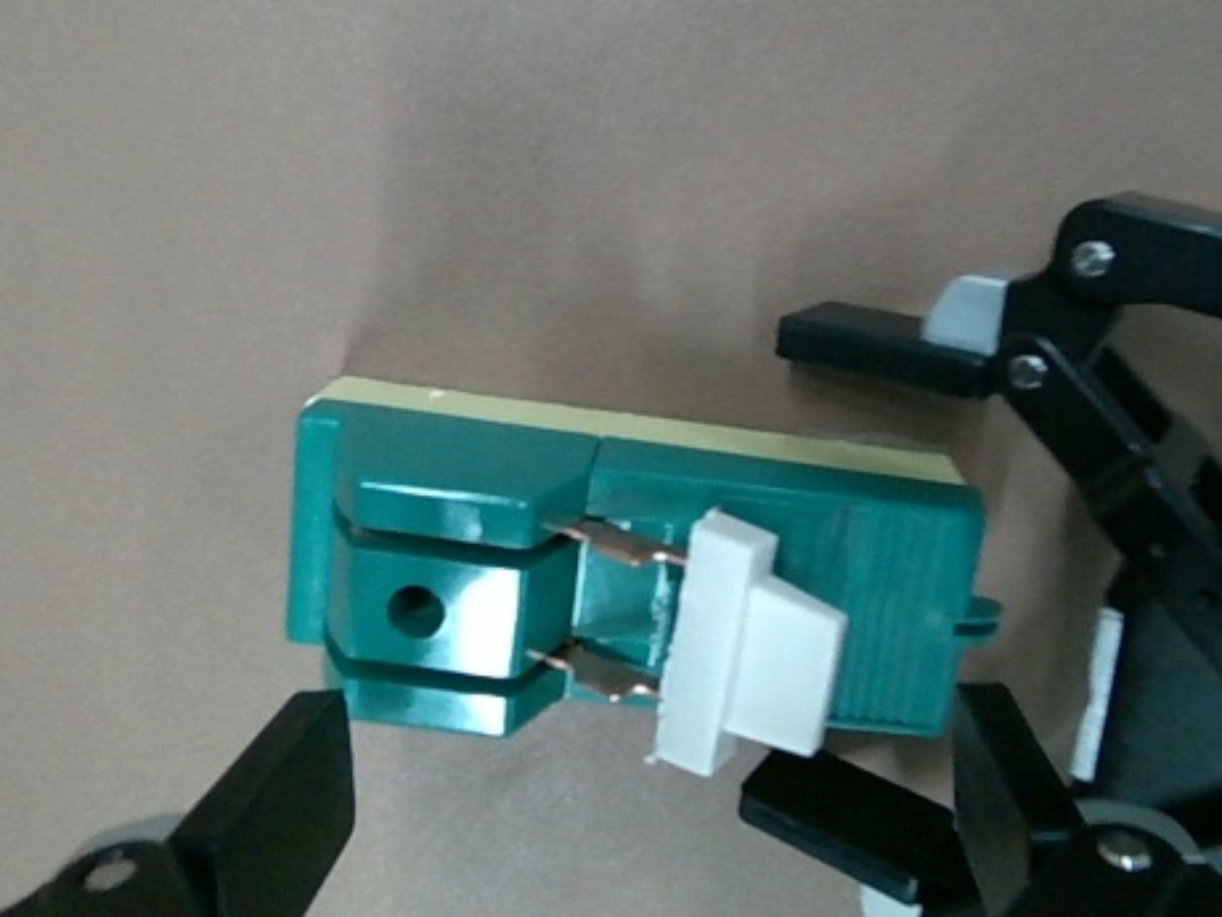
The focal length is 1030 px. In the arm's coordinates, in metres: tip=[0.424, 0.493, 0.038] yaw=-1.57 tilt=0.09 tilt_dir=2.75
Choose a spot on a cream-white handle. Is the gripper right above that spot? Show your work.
Cream-white handle: pixel (746, 661)
Spot straight below the gripper: (654, 703)
Offset right in the picture ~ 0.015 m
Offset up in the picture ~ 0.013 m
Picture right, in the arm's axes = (cos(yaw), sin(yaw)) = (cos(-1.57), sin(-1.57)) = (0.001, -1.000)
Picture up, in the arm's axes = (-sin(yaw), cos(yaw)) = (1.000, 0.001)
Move = offset right * picture right + offset up * picture up = 0.015 * (0.001, -1.000) + 0.013 * (1.000, 0.001) = (0.013, -0.015) m
New position = tip + move = (0.424, 0.493) + (0.013, -0.015) = (0.437, 0.478) m
Distance to move = sqrt(0.013**2 + (-0.015)**2) = 0.01985 m
Lined up (within 0.02 m)? 0.01985 < 0.02, so yes
